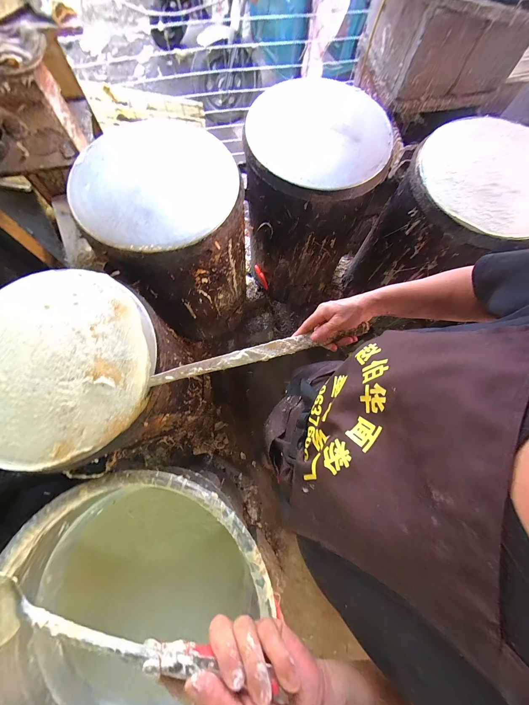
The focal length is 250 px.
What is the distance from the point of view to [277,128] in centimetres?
84.4

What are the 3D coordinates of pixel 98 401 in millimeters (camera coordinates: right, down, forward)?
(-301, 88, 457)

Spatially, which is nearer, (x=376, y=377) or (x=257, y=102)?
(x=376, y=377)

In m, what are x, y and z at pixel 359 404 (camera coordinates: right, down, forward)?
(0.107, 0.058, 0.284)

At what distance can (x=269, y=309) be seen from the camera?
1.248 metres

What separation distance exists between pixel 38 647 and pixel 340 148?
139.9 centimetres

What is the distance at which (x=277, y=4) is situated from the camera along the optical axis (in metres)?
1.238

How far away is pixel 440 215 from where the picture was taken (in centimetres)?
60.8

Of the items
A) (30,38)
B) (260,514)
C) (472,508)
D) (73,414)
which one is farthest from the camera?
(260,514)

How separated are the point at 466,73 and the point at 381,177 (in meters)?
0.504

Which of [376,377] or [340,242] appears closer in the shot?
[376,377]

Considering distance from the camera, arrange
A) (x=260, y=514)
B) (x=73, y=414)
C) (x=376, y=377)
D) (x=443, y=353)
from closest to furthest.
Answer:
1. (x=443, y=353)
2. (x=376, y=377)
3. (x=73, y=414)
4. (x=260, y=514)

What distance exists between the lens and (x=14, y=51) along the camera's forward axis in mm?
537

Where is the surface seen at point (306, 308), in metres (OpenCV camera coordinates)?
(0.216, -0.227, 1.284)

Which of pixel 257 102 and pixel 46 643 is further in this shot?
pixel 257 102

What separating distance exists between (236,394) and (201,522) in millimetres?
702

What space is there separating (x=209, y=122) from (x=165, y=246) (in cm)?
108.3

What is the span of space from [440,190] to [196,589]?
1.144 metres

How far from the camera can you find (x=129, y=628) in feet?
1.850

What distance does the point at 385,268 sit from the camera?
0.843m

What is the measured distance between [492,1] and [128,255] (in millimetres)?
1094

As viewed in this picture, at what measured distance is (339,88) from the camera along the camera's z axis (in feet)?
2.214

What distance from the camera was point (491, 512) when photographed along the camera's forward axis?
155 mm
